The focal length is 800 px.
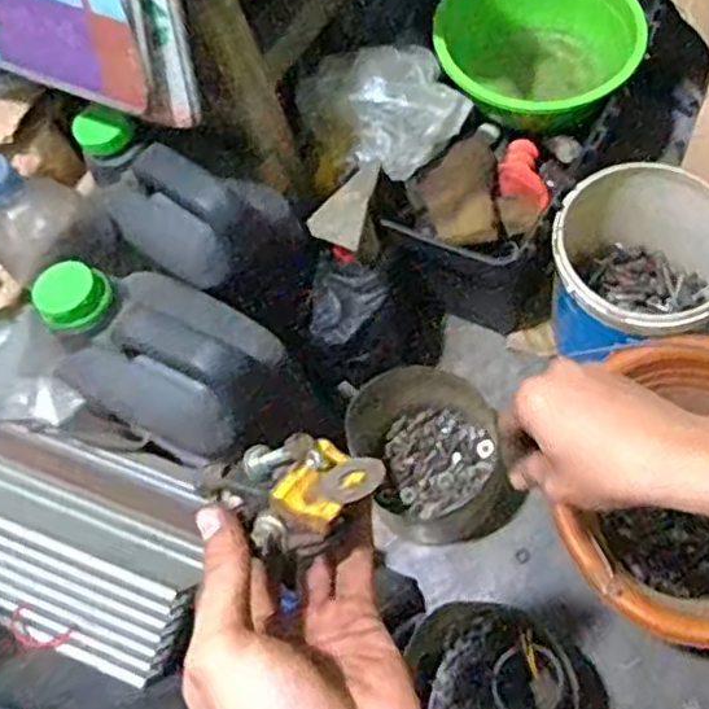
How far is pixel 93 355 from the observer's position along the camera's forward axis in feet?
2.133

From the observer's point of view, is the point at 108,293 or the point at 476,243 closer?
the point at 108,293

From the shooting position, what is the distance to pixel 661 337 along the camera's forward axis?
0.682m

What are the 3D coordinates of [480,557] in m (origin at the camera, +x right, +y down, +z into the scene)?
(0.129, 0.200, 0.802)

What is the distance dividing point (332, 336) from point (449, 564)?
0.853ft

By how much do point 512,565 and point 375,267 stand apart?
0.322 m

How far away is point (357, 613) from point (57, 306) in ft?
1.227

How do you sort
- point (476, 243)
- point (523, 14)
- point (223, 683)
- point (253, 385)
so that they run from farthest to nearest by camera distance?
1. point (523, 14)
2. point (476, 243)
3. point (253, 385)
4. point (223, 683)

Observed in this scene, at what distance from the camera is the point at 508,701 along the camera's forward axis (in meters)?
0.674

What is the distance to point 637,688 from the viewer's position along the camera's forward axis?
718mm

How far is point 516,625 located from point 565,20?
62.7 cm

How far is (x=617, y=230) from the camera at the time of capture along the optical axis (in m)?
0.828

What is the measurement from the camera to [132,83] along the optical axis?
59.7 cm

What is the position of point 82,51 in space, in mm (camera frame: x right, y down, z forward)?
(-189, -219, 600)

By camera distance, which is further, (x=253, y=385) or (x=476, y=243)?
(x=476, y=243)

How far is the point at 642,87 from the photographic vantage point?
0.924 m

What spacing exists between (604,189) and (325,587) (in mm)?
571

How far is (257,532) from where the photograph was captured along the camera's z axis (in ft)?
1.138

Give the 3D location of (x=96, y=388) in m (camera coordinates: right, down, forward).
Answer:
(-0.189, 0.022, 0.663)

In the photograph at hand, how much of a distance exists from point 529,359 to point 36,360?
1.546 feet

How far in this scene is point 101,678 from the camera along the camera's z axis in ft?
1.549

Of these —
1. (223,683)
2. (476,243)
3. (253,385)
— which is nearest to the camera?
(223,683)
